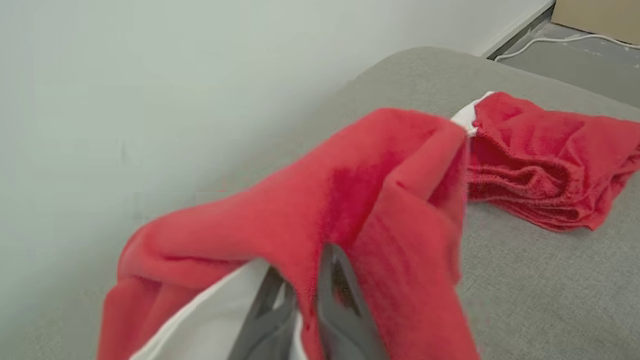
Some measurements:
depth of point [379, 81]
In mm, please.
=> 566 millimeters from the camera.
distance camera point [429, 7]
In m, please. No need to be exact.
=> Roughly 0.85 meters.
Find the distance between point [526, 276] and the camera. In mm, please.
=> It's roughly 314 millimeters from the lens.
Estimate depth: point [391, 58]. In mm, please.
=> I'd say 622 millimeters.
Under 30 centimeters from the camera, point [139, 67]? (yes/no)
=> No
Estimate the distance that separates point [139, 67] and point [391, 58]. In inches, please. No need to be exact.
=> The distance is about 14 inches.
